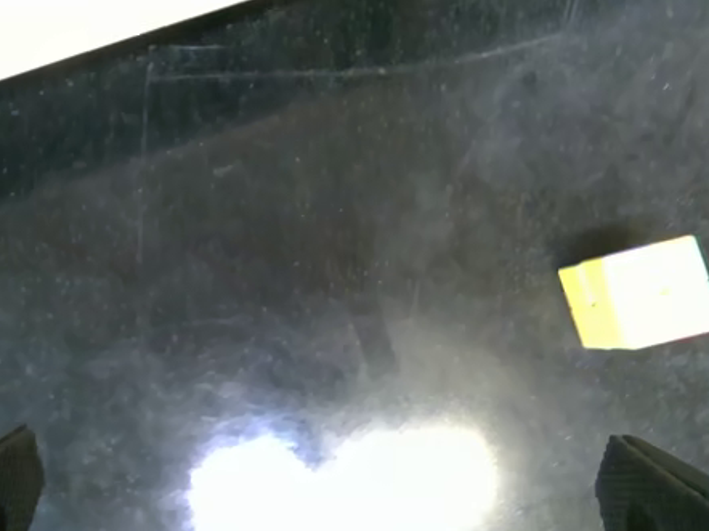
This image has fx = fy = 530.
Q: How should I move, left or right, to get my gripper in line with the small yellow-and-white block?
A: Pretty sure it's right.
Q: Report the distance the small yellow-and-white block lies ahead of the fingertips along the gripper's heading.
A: Around 167 mm to go.
